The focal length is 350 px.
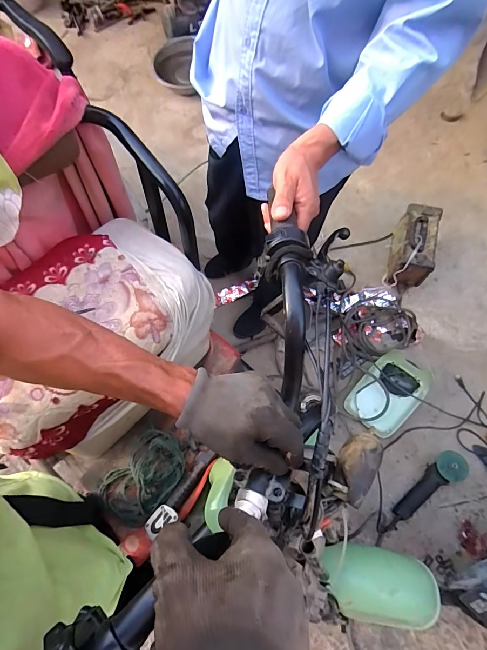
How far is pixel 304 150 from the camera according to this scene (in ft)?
1.598

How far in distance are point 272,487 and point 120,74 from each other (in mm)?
2506

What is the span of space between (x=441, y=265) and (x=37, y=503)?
5.732 feet

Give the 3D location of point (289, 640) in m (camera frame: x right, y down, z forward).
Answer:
(0.026, 0.179, 0.194)

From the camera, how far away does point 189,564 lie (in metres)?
0.210

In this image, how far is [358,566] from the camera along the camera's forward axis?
0.769m

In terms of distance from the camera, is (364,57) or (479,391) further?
(479,391)

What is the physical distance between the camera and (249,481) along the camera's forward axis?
1.244 feet

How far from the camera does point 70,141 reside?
679 mm

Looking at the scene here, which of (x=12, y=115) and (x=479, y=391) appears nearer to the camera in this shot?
(x=12, y=115)

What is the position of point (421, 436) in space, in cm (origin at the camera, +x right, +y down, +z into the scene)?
(68.2, 43.7, 138.0)

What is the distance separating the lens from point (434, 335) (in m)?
1.562

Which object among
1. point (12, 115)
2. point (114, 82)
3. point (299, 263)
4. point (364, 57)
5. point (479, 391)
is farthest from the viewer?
point (114, 82)

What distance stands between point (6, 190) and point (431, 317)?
1.576 m

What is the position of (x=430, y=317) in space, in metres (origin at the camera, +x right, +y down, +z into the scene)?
(0.804, -0.025, 1.581)

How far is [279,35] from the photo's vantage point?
583 mm

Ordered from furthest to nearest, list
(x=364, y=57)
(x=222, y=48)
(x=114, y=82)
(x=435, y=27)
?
1. (x=114, y=82)
2. (x=222, y=48)
3. (x=364, y=57)
4. (x=435, y=27)

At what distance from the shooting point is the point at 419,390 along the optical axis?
135.9 centimetres

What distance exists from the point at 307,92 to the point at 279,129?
8.1 centimetres

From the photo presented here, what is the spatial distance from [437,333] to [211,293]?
112.0 centimetres

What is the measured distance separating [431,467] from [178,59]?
2394mm

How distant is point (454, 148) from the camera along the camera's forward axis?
75.11 inches

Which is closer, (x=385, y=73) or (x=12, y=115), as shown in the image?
(x=385, y=73)
